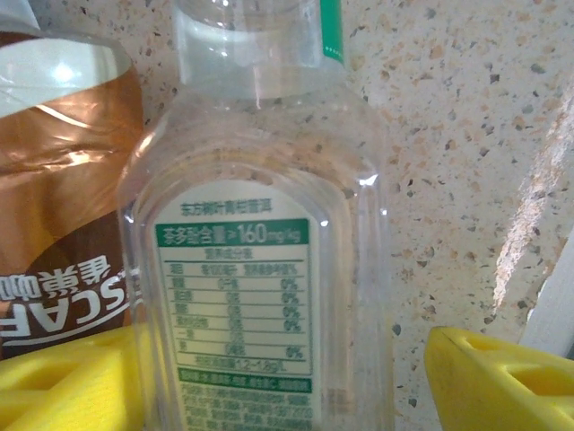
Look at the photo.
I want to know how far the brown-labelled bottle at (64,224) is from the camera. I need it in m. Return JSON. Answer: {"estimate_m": 0.083}
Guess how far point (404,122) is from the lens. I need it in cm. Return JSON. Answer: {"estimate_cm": 10.4}
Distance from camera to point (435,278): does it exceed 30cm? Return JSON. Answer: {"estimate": false}
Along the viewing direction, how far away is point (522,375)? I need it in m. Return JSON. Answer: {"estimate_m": 0.069}
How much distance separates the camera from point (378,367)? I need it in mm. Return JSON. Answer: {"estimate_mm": 118}
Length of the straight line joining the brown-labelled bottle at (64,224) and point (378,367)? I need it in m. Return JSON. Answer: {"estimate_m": 0.104}
